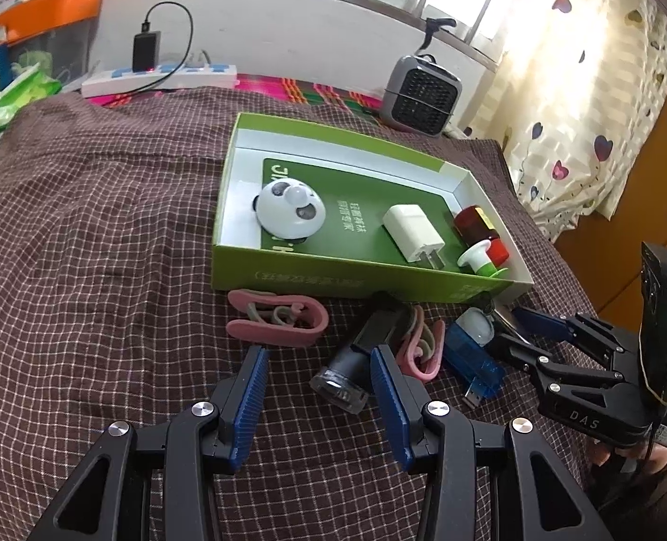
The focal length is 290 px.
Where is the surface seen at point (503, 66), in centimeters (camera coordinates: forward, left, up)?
(46.5, -40.0, 47.1)

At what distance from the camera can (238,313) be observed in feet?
0.470

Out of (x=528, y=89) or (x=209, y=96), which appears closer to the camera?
(x=209, y=96)

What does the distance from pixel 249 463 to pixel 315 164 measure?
8.88 inches

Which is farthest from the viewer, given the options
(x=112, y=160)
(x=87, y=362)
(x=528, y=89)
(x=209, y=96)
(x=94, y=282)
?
(x=528, y=89)

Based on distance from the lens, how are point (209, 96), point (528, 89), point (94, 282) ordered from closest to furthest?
point (94, 282) < point (209, 96) < point (528, 89)

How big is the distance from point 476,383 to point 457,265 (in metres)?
0.103

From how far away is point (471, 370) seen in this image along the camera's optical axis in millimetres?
153

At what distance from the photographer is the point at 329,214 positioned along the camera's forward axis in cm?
20.9

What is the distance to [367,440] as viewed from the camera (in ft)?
0.399

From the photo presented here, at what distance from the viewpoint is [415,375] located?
137 mm

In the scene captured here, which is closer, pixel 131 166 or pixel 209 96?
pixel 131 166

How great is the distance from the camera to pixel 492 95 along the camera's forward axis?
0.525 metres

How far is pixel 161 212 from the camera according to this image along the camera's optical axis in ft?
0.524

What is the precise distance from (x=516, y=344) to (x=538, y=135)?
0.577m

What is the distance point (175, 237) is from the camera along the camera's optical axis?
0.157 meters

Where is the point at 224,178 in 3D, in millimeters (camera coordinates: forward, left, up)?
(148, 60, 52)

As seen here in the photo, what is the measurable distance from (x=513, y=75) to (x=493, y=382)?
0.709m

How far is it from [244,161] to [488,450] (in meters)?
0.236

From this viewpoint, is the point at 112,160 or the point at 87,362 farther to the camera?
the point at 112,160

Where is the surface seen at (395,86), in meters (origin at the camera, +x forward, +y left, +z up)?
(0.378, -0.099, 0.282)

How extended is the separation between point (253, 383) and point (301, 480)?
0.179ft

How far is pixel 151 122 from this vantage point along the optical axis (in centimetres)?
21.9
